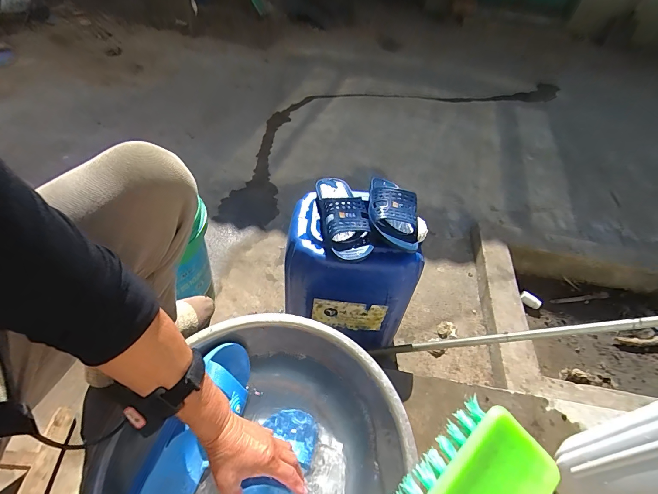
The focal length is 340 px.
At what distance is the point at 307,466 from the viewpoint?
0.499 metres

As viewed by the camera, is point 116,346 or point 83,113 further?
point 83,113

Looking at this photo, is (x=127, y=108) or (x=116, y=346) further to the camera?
(x=127, y=108)

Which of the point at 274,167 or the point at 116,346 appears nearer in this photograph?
the point at 116,346

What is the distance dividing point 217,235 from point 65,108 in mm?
1382

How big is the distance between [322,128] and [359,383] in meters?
1.616

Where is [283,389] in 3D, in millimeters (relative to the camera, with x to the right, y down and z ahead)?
(-80, 253, 598)

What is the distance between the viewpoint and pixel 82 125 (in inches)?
70.21

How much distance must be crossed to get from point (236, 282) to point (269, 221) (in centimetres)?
30.1

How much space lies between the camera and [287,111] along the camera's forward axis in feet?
6.536

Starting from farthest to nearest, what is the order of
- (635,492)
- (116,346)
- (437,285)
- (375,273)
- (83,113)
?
(83,113), (437,285), (375,273), (635,492), (116,346)

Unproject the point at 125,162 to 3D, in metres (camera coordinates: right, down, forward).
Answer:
(-0.225, -0.094, 0.373)

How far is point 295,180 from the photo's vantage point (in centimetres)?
149.6

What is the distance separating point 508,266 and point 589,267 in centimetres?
33.6

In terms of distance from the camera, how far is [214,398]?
1.302 feet

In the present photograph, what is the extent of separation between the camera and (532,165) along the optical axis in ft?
5.512

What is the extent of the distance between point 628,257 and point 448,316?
692 millimetres

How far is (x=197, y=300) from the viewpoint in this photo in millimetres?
704

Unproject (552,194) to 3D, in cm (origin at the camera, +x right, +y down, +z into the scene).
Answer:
(101.5, -23.9, 153.1)

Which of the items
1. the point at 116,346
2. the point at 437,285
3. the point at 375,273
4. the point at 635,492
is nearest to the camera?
the point at 116,346

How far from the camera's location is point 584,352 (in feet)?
3.667

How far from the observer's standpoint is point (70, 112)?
1805mm

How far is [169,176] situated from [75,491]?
512 mm
